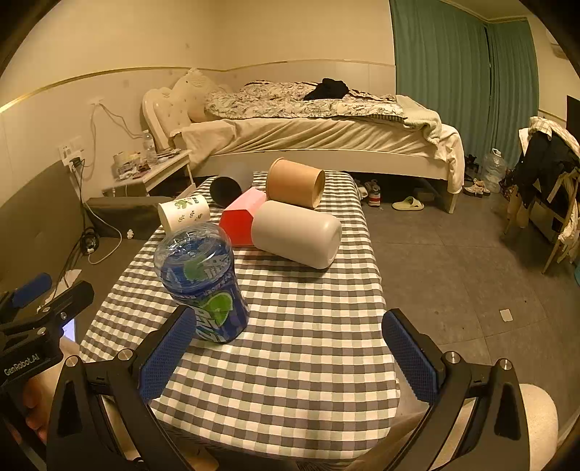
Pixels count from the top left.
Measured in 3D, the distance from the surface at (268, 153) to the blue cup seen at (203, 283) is 122.4 cm.
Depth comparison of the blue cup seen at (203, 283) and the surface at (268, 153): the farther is the surface at (268, 153).
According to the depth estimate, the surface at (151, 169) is 95.0 cm from the camera.
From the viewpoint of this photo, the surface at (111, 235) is 76.9 cm away.
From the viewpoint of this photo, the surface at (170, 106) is 123.1 cm away.
